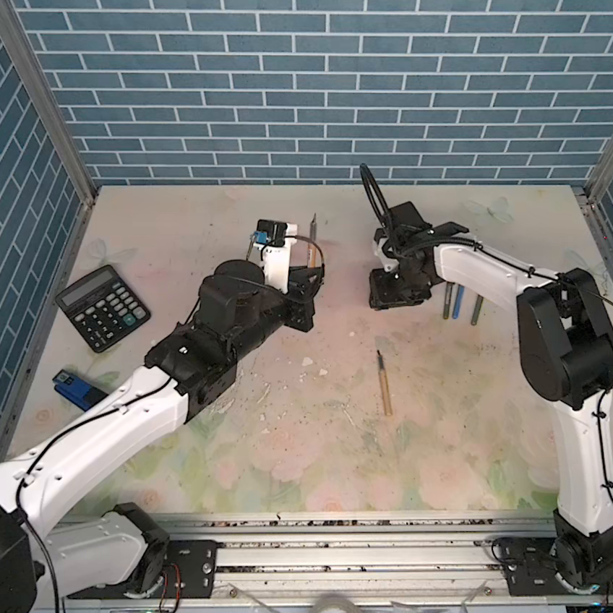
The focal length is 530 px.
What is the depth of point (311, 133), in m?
1.144
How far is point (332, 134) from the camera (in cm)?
114.9
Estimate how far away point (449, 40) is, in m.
0.985
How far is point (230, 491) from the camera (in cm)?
82.2
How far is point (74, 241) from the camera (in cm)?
120.0
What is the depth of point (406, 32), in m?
0.971
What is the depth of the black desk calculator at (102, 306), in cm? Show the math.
Physical span ≈ 12.1 cm
Edges: (75, 327), (128, 286)
Apparent span = sqrt((128 - 75)^2 + (327 - 286)^2) = 67 px
Depth = focal length * physical span / apparent span = 530 * 12.1 / 67 = 95.7 cm
